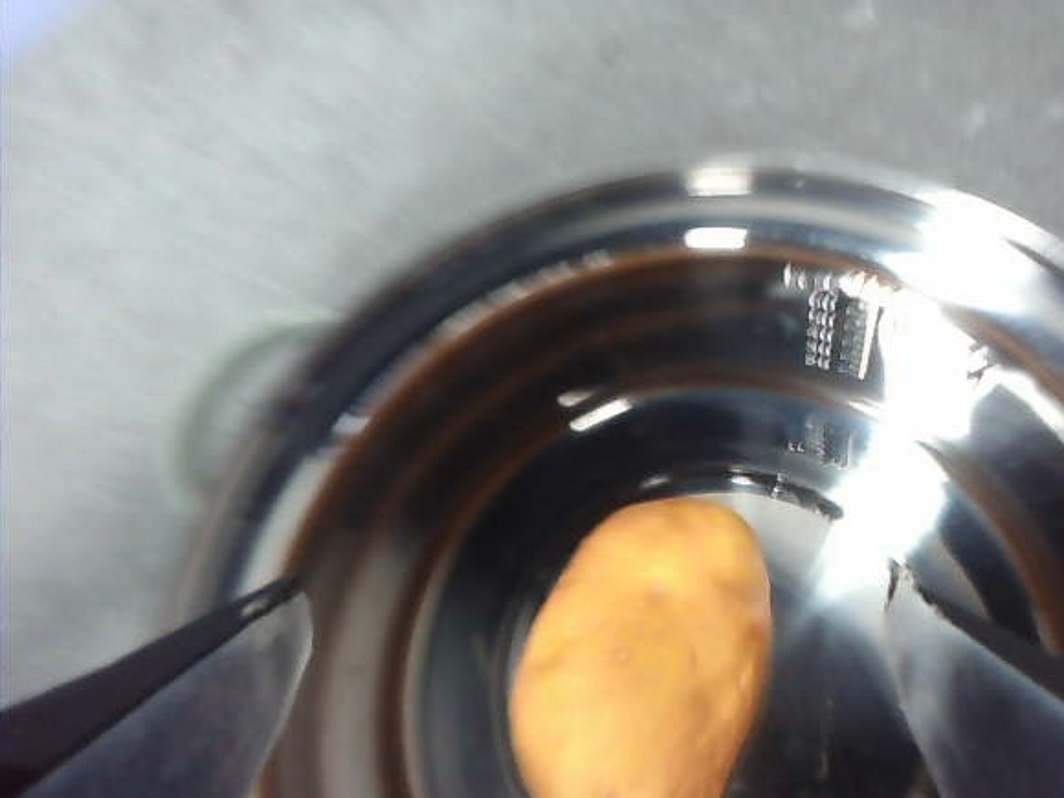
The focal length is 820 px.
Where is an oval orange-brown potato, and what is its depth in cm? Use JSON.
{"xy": [644, 665], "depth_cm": 19.4}
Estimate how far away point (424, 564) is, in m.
0.257
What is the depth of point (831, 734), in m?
0.253
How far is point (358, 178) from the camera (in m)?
0.413
